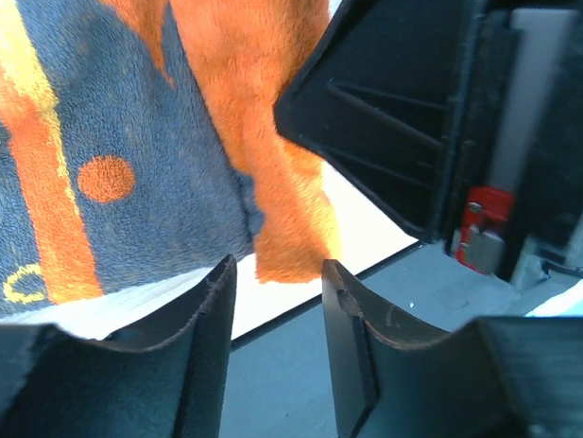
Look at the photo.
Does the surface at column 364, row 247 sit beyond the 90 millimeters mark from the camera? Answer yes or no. yes
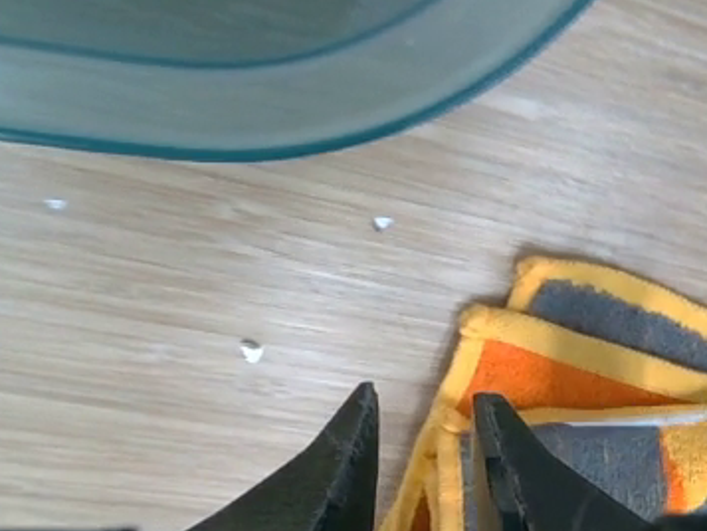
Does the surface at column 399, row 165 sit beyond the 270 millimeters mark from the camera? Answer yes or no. no
